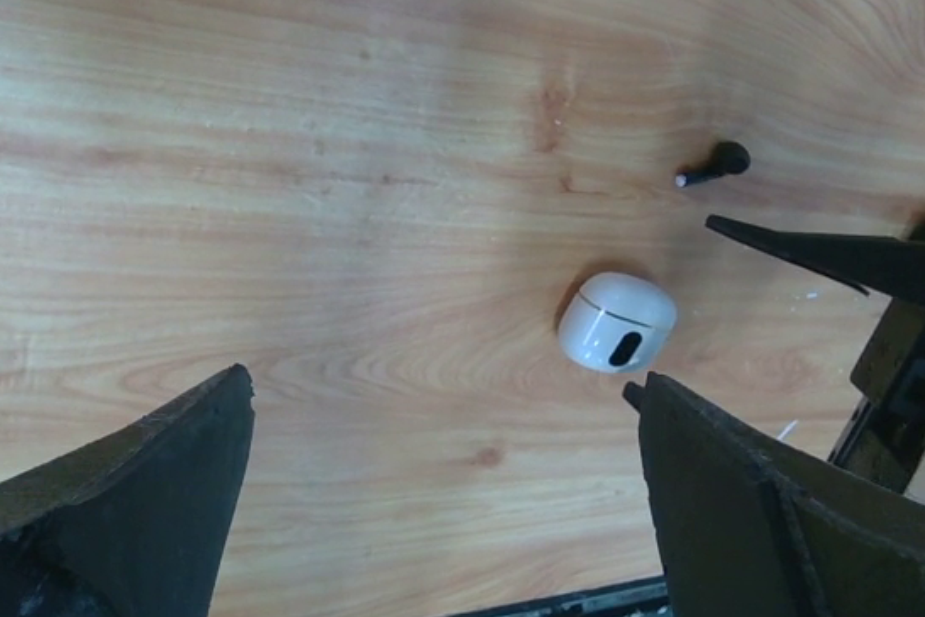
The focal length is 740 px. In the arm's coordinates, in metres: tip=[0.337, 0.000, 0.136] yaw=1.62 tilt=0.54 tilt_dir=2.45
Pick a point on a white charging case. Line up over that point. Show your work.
White charging case: pixel (619, 321)
Going straight down, the gripper lands at: (306, 181)
Error right in the image ≈ 0.125 m
Error up in the image ≈ -0.070 m
Image right, in the arm's axes = (cos(yaw), sin(yaw)) = (cos(1.62), sin(1.62)) = (-0.049, 0.999)
Image up, in the arm's axes = (-sin(yaw), cos(yaw)) = (-0.999, -0.049)
Move = error right · image right + error up · image up = 0.125 · (-0.049, 0.999) + (-0.070) · (-0.999, -0.049) = (0.064, 0.128) m
Goal = tip + move = (0.337, 0.000) + (0.064, 0.128) = (0.401, 0.128) m
Distance to move = √(0.064² + 0.128²) = 0.143 m
Already lined up (within 0.02 m)? 0.143 ≥ 0.02, so no
